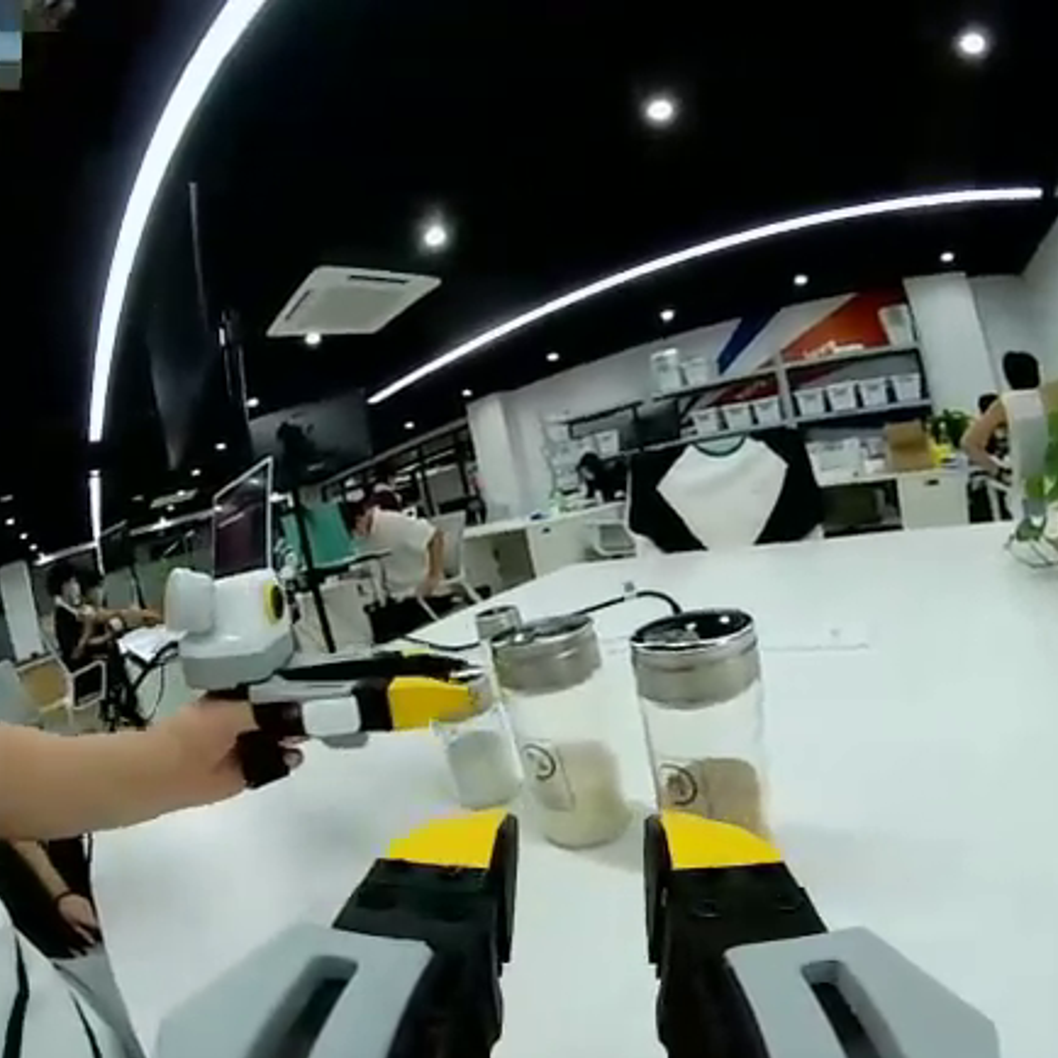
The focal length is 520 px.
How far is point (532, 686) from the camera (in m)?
0.245
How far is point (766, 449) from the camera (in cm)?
116.4
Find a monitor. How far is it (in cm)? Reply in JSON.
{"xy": [240, 510], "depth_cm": 80.6}
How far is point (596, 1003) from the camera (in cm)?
15.2
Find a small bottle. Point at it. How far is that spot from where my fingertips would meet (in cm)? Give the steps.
Where the fingertips would meet: at (621, 795), depth ≈ 12.8 cm
Small bottle: at (544, 659), depth ≈ 24.3 cm
Ahead = object depth - fingertip depth = 24.3 - 12.8 = 11.5 cm
Right of the fingertips ≈ -2.7 cm
Down from the fingertips ≈ -2.0 cm
Distance = √(ahead² + right² + down²) = √(11.5² + (-2.7)² + (-2.0)²) = 12.0 cm
